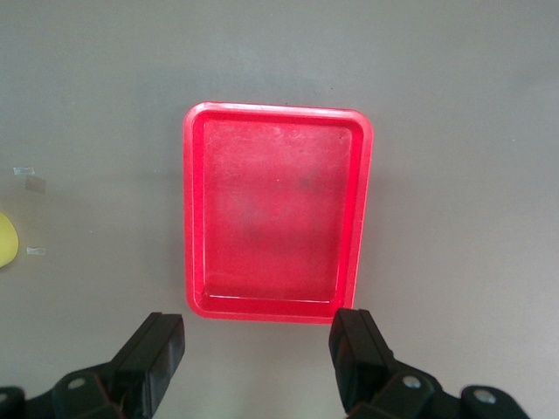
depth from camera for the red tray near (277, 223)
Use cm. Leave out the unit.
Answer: 52.8
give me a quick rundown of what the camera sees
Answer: An empty, shallow rectangular container lies in the middle of the view, reddish-pink with rounded corners. Two black gripper fingers reach in from the bottom edge. A yellow rounded object is cut off at the left edge, near a few small bits of what looks like tape.
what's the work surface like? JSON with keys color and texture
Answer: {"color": "grey", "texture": "smooth"}
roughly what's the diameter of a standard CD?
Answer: 12 cm
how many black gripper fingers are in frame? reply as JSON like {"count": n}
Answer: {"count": 2}
